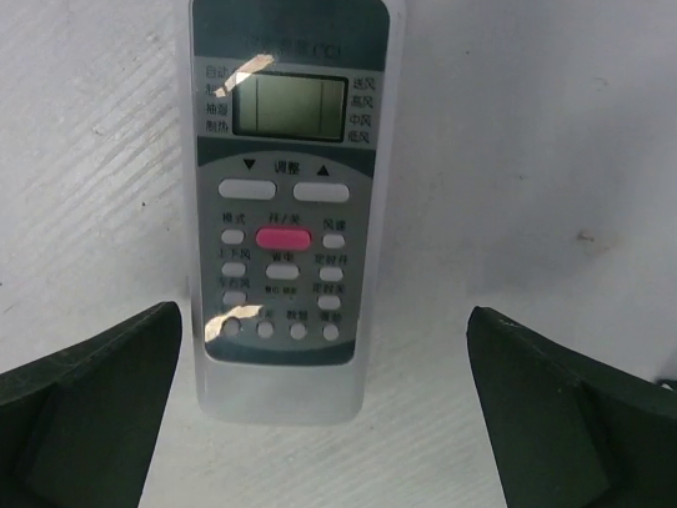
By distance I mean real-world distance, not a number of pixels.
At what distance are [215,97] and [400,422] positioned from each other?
0.130m

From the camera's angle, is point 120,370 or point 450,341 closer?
point 120,370

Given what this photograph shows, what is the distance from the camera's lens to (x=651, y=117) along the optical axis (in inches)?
5.58

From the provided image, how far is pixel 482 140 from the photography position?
14.2cm

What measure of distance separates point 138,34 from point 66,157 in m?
0.041

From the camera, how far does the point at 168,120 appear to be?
136 mm

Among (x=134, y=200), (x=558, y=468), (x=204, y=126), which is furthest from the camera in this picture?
(x=134, y=200)

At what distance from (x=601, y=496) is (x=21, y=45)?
16.3cm

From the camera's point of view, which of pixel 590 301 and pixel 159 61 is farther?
pixel 590 301

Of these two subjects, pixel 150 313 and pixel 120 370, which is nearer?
pixel 120 370

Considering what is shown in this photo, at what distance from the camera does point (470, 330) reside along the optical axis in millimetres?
150

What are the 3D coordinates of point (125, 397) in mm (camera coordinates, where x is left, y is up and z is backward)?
(48, -32, -110)

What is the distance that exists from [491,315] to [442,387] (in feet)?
0.176

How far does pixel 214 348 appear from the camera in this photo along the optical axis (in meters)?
0.148

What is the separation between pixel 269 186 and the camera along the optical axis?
0.419 feet

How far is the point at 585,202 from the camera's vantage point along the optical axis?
0.151m

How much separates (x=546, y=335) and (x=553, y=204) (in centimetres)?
4.8

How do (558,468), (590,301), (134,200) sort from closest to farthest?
(558,468) → (134,200) → (590,301)

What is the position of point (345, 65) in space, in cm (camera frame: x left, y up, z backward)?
(-0.2, 4.5, -11.8)

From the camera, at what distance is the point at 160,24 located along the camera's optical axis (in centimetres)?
12.6

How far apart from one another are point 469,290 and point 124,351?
0.344 feet

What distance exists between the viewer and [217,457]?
185 mm

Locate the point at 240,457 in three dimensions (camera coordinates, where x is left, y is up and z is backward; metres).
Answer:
(0.037, -0.077, -0.185)
